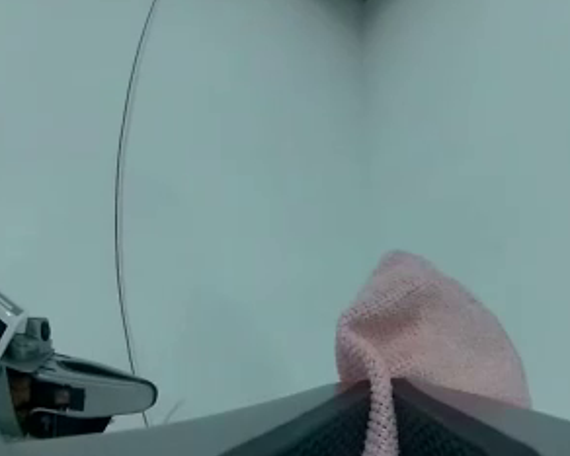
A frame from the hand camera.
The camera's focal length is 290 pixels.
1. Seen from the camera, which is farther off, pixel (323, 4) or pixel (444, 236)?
Pixel (323, 4).
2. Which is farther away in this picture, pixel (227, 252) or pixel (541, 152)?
Pixel (227, 252).
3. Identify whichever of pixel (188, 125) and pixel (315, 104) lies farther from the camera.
Pixel (315, 104).
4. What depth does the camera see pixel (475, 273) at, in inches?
24.0 inches.
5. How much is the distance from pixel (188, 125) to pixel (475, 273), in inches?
34.9 inches.
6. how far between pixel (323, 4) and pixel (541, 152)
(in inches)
46.9 inches.
